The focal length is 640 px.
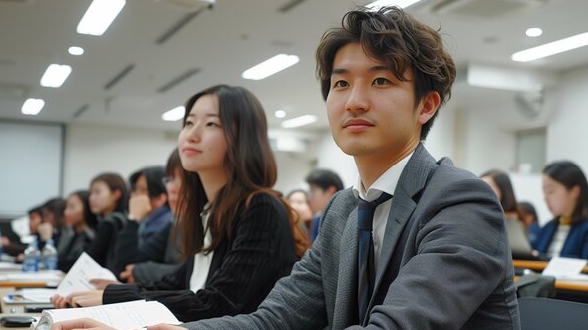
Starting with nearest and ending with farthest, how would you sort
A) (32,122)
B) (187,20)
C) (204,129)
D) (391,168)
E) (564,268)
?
(391,168) < (204,129) < (564,268) < (187,20) < (32,122)

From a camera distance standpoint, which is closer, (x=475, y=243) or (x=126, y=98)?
(x=475, y=243)

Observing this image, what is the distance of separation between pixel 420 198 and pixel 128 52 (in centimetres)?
745

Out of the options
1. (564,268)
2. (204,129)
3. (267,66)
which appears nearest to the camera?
(204,129)

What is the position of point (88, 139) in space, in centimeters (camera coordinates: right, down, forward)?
(-455, -57, 1412)

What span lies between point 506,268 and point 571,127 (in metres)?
8.35

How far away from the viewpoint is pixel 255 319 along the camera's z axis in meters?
1.39

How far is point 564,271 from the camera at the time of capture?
361 centimetres

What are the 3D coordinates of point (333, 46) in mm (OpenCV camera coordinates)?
(83, -250, 1359)

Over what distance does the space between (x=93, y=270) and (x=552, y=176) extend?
3.19 metres

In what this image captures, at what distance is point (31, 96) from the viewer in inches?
425

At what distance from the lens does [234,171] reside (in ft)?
7.08

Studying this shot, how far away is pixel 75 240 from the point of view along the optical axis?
5.20m

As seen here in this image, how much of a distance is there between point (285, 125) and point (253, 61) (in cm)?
555

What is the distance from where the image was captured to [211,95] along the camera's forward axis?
7.34 ft

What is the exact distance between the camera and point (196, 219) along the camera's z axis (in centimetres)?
230

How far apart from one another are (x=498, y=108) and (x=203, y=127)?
8925 mm

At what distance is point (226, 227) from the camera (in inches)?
82.2

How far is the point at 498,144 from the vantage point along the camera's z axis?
411 inches

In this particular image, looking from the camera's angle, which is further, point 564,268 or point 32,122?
point 32,122

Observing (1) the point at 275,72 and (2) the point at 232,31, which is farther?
(1) the point at 275,72

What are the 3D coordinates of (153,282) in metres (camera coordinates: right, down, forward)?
(-0.54, 0.45, 2.45)

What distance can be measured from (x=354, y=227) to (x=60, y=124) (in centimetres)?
1339
